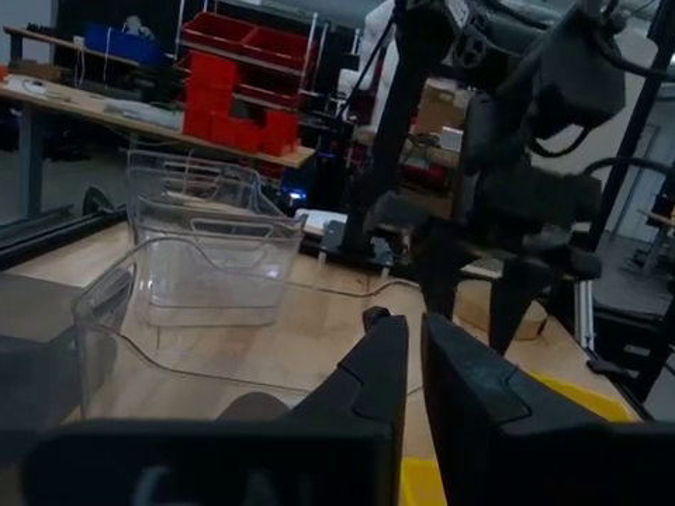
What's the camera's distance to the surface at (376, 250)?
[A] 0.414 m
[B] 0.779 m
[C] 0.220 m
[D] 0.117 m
[B] 0.779 m

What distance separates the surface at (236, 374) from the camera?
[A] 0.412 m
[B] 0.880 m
[A] 0.412 m

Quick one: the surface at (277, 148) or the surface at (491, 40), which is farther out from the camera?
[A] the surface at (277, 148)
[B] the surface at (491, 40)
[A] the surface at (277, 148)

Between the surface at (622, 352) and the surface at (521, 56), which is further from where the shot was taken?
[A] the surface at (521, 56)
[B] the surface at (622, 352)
[B] the surface at (622, 352)

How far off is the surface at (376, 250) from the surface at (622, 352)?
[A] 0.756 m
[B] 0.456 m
[B] 0.456 m

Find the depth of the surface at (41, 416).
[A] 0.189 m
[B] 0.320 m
[B] 0.320 m

